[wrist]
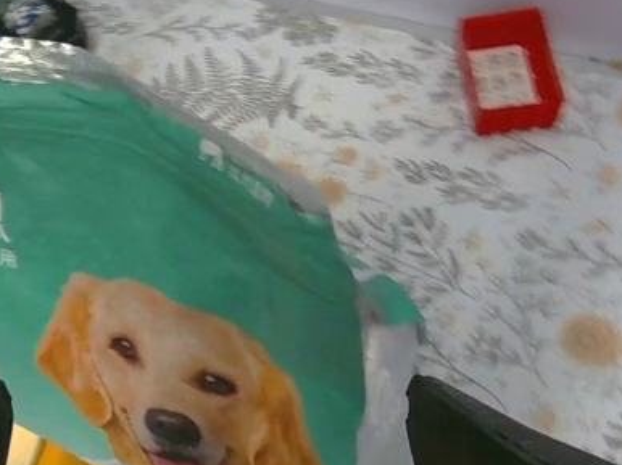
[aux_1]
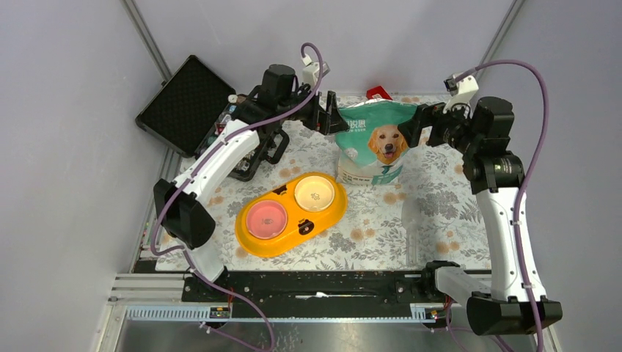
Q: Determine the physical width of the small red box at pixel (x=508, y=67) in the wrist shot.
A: ~7 centimeters
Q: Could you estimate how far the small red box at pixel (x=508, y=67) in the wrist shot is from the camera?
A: ~58 centimeters
